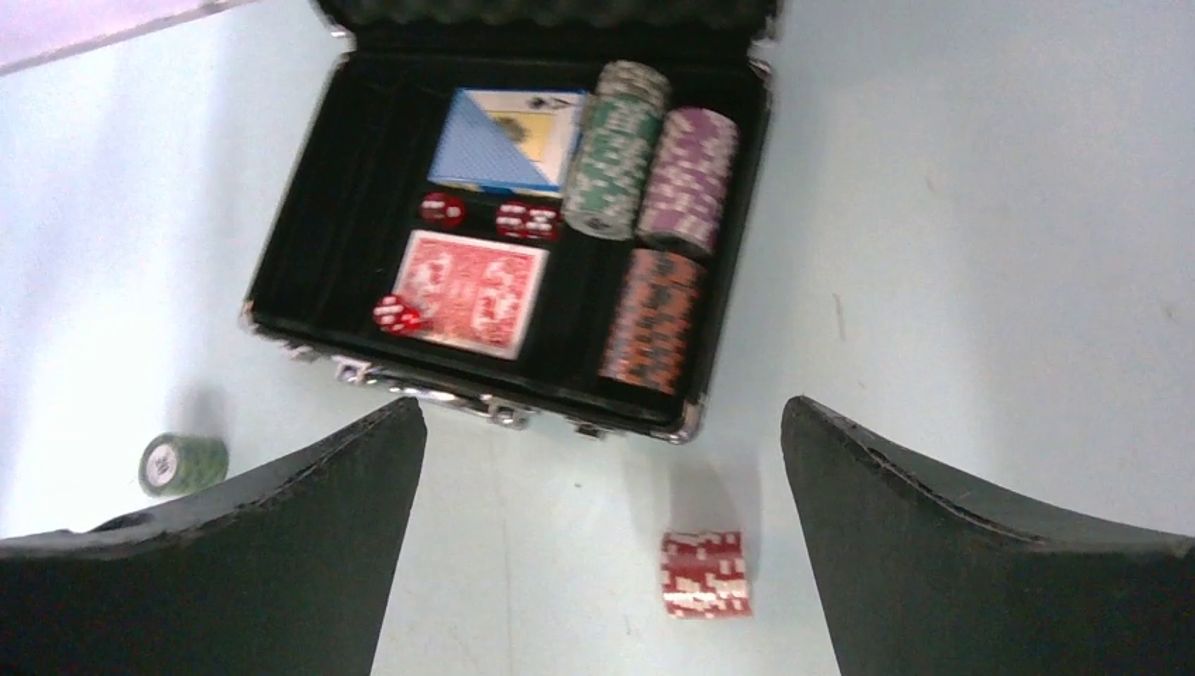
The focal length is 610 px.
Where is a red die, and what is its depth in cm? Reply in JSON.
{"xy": [524, 221], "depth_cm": 34.9}
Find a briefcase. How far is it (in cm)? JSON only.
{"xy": [437, 49], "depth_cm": 38.3}
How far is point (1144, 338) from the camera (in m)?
0.27
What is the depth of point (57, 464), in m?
0.46
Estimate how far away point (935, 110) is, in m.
0.32
